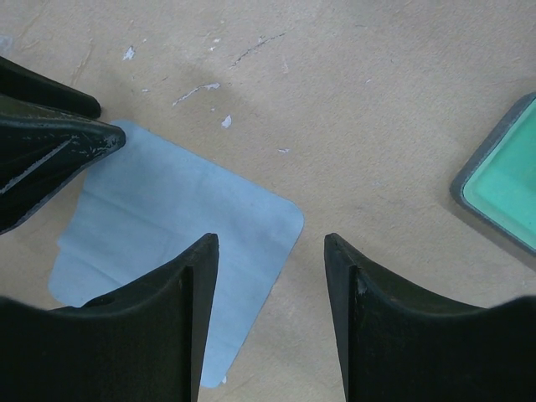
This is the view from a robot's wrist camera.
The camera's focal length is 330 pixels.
What left-right shift would put the TCP in line with the light blue cleaning cloth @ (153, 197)? Reply in plain English.
Answer: About 7.3 centimeters left.
